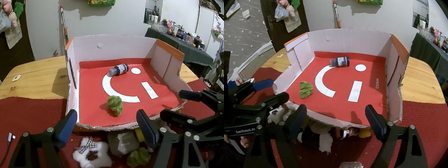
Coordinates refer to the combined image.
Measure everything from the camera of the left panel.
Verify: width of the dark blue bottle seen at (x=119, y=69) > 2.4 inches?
nope
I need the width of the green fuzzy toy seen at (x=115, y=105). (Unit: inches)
about 1.4 inches
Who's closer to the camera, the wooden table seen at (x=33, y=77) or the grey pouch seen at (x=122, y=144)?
the grey pouch
